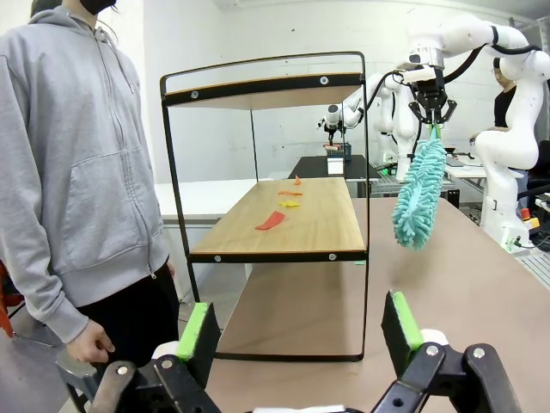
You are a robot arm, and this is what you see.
the point at column 20, row 328 depth (from camera) - 162 cm
closer to camera (the point at column 537, row 223 vs the point at column 125, row 213) - the point at column 125, row 213
the point at column 494, row 291 distance from viewpoint - 46 cm
Euclidean the point at column 304, row 190–the point at column 494, row 291 - 41 cm
